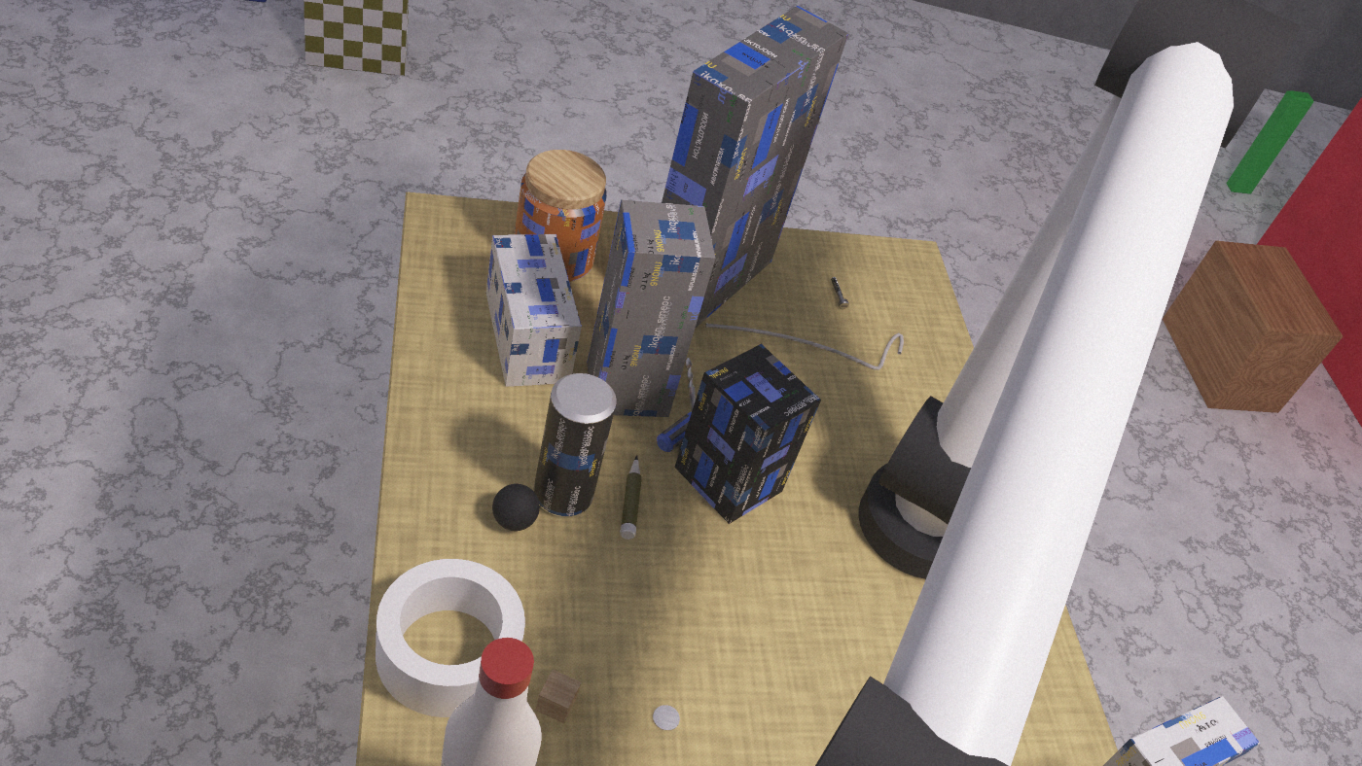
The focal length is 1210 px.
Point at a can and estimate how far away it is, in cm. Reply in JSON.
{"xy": [573, 443], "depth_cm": 97.4}
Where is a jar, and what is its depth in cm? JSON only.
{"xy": [564, 205], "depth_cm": 117.2}
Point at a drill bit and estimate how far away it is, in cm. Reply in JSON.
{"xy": [691, 385], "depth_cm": 118.2}
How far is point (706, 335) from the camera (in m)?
1.240
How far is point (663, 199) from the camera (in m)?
1.137
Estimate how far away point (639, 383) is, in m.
1.111
